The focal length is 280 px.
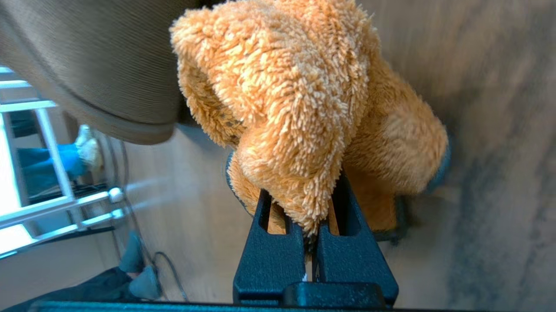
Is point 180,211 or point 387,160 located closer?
point 387,160

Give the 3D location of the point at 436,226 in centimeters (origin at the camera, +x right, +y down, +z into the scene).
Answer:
(9.0, 3.9, 15.6)

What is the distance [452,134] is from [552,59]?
0.046m

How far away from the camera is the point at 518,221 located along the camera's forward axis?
0.126 meters

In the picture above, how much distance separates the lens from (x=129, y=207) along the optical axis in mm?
1034

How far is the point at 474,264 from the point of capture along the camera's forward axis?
145mm

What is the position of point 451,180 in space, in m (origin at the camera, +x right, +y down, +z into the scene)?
(0.091, 0.012, 0.144)

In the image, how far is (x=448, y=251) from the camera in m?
0.154

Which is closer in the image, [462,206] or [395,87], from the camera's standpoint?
[395,87]

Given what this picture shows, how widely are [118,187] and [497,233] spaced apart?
1.222 meters

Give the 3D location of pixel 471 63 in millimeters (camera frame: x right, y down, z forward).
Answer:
(88, -43, 125)

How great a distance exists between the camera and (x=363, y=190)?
0.431 ft

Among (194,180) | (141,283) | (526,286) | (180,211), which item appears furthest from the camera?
(141,283)

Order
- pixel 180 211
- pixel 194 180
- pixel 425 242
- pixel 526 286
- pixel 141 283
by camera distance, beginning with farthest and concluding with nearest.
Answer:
pixel 141 283 > pixel 180 211 > pixel 194 180 > pixel 425 242 > pixel 526 286

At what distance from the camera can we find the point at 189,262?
1.843 feet

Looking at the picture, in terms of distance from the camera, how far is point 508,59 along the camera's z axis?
115 mm

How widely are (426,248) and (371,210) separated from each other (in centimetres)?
5.3

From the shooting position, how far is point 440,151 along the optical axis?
0.114 meters

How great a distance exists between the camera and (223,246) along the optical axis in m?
0.406

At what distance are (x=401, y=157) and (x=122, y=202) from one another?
1.244 metres

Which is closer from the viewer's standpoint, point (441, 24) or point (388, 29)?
point (441, 24)

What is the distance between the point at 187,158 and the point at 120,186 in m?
0.806

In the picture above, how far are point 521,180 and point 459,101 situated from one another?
44 mm
